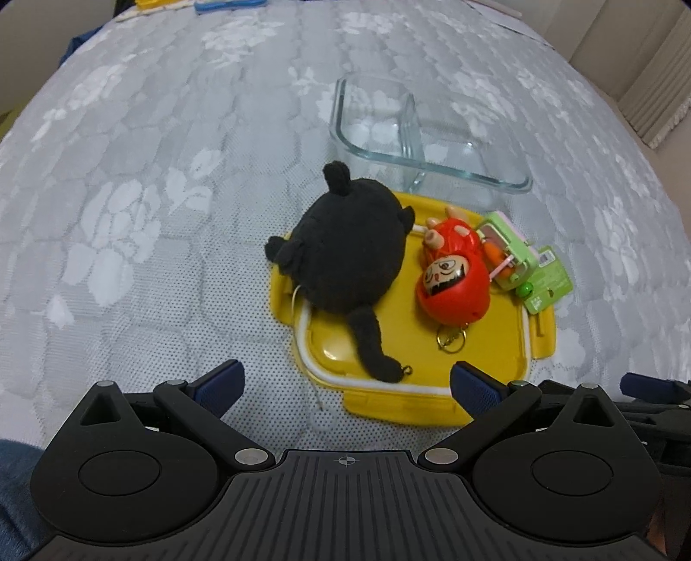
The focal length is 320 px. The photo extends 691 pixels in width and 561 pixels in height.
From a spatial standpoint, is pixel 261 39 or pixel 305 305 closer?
pixel 305 305

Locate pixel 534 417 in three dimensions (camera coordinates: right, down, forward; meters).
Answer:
(0.056, 0.040, 0.080)

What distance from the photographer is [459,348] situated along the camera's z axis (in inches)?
9.05

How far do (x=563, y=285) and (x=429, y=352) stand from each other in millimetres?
153

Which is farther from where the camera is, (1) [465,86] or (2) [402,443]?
(1) [465,86]

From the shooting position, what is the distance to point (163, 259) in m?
0.220

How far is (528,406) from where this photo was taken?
0.078 m

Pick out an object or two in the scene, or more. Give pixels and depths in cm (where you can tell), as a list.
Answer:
- yellow lid (475, 327)
- green tag (551, 282): 25.4 cm
- black plush toy (350, 250): 18.2 cm
- red doll keychain (454, 281): 19.6 cm
- empty glass container (432, 133)
- curtain (665, 86)

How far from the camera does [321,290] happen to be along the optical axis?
7.36 inches

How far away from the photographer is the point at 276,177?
27.1 cm

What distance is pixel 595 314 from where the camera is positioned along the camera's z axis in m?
0.278

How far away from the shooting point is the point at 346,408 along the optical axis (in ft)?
0.641

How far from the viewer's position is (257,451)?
0.063 metres

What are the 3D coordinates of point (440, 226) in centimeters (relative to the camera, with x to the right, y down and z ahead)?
(6.8, -4.4, 22.7)

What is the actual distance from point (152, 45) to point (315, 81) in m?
0.324

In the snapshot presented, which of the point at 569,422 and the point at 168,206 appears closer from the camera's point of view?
the point at 569,422

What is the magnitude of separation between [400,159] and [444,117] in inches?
7.21

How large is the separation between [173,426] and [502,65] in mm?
762
